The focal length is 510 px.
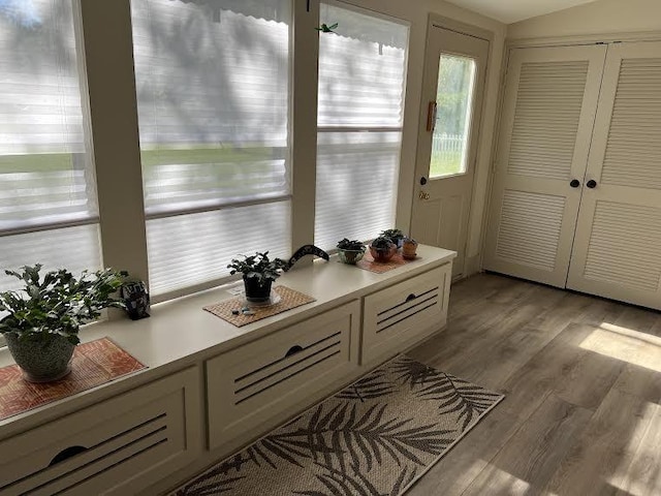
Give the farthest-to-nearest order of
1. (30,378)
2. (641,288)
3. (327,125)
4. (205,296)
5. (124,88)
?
(641,288) > (327,125) > (205,296) > (124,88) > (30,378)

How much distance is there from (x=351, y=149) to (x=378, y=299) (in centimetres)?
88

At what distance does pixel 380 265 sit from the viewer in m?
2.81

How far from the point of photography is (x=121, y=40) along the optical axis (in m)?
1.79

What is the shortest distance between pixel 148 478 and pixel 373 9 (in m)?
2.46

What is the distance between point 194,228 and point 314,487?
1.15m

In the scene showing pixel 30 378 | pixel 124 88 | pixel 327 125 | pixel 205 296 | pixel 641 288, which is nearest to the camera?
pixel 30 378

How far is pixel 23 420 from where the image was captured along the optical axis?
1381 millimetres

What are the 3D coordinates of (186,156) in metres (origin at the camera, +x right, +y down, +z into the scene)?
(-0.60, -0.38, 2.11)

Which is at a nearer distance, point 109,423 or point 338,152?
point 109,423

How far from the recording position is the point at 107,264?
6.30ft

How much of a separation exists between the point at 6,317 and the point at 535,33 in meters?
3.87

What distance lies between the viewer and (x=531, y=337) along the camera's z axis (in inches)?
127

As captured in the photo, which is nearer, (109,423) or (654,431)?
(109,423)

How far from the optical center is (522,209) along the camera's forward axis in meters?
4.17

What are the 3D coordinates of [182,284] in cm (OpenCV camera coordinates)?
(-65, 16, 223)

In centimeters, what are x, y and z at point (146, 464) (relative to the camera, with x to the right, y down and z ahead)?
(-63, 73, 172)

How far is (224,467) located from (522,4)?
3386 millimetres

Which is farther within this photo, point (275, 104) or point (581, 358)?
point (581, 358)

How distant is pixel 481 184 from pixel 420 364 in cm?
196

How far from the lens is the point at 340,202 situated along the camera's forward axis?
2.92 metres

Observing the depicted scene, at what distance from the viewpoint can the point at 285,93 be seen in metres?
2.44

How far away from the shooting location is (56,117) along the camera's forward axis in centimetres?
173
